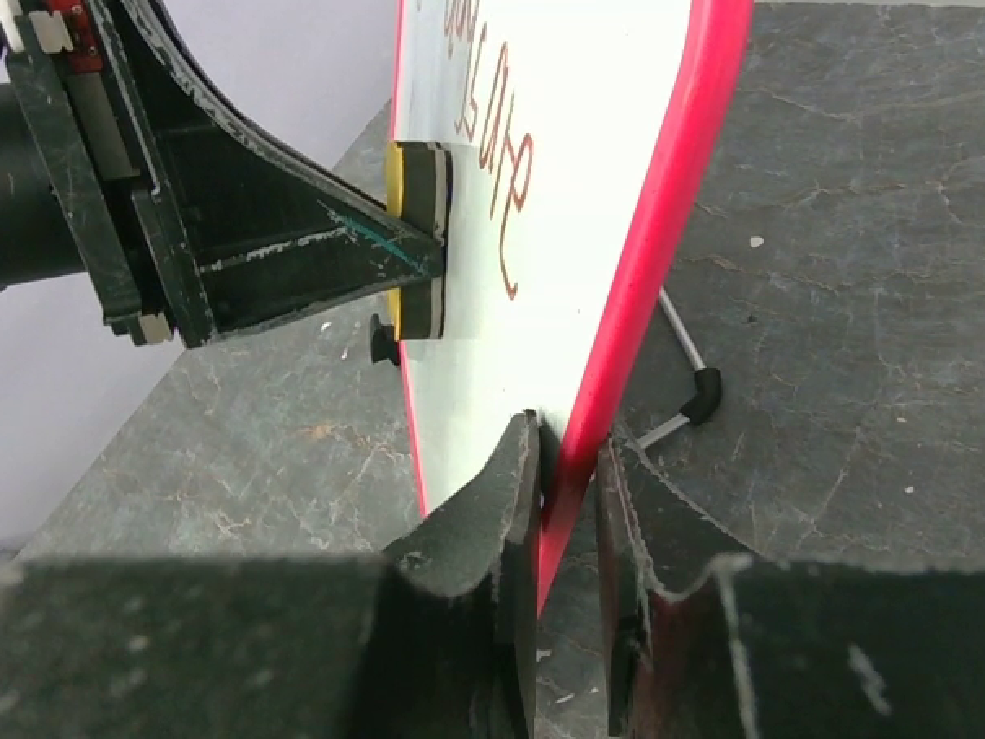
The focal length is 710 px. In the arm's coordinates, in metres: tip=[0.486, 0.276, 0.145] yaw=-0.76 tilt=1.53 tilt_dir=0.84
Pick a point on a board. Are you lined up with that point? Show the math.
Board: pixel (570, 59)
Where the gripper would land if it went straight down: (571, 429)
Error right in the image ~ 0.028 m
Error up in the image ~ 0.047 m
Image right, in the arm's axes = (cos(yaw), sin(yaw)) = (cos(-0.76), sin(-0.76)) = (0.725, -0.689)
Image up, in the arm's axes = (-sin(yaw), cos(yaw)) = (0.689, 0.725)
Move = error right * image right + error up * image up = 0.028 * (0.725, -0.689) + 0.047 * (0.689, 0.725) = (0.053, 0.015) m
Goal = tip + move = (0.486, 0.276) + (0.053, 0.015) = (0.539, 0.291) m
Length of the move = sqrt(0.053**2 + 0.015**2) = 0.055 m
Lined up (within 0.02 m)? 0.055 >= 0.02, so no
